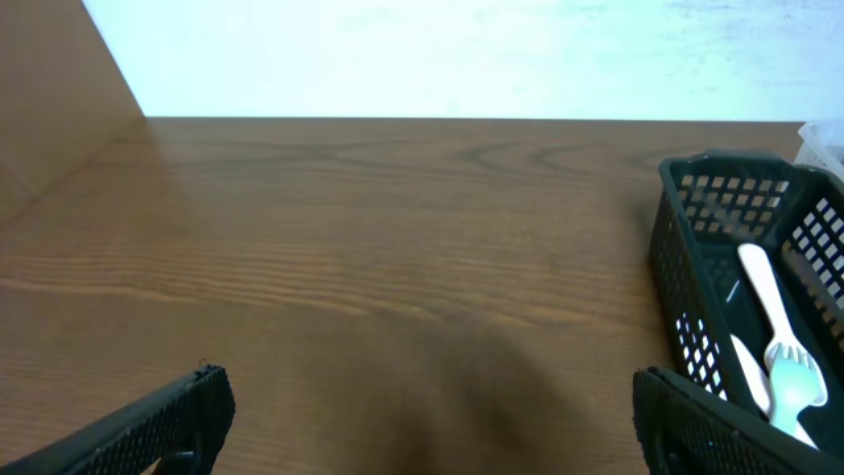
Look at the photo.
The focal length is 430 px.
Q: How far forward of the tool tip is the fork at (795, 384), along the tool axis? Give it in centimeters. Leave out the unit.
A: 13.6
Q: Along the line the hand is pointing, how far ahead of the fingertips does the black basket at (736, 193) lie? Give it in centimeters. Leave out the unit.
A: 27.2
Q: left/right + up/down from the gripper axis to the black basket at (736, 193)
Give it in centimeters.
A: right: 26.5, down: 5.3
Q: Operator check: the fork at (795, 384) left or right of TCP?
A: right
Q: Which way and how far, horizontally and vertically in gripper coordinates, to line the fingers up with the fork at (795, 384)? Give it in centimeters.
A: right: 24.1, down: 13.5
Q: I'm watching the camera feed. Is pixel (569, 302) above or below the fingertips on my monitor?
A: above
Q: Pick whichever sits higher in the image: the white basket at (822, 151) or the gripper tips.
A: the white basket at (822, 151)
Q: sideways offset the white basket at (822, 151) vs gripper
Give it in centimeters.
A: right: 32.9
